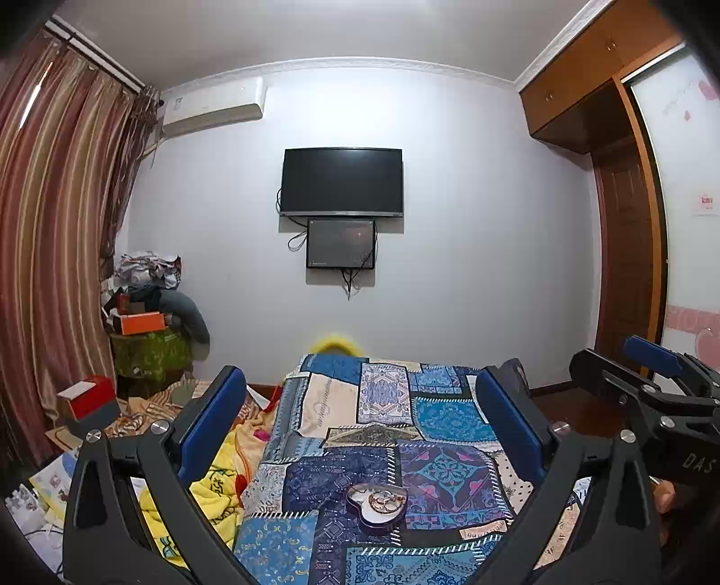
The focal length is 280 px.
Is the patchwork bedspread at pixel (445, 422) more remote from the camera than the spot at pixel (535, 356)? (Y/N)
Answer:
N
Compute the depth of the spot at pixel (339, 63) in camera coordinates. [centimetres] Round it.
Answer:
about 155 cm
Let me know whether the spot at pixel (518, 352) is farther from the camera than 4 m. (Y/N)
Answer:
N
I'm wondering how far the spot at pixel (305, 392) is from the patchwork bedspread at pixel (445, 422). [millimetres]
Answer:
about 437 mm
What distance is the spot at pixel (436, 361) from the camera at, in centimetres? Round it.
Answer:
about 172 cm
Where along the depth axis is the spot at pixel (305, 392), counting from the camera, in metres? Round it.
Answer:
about 0.79 m
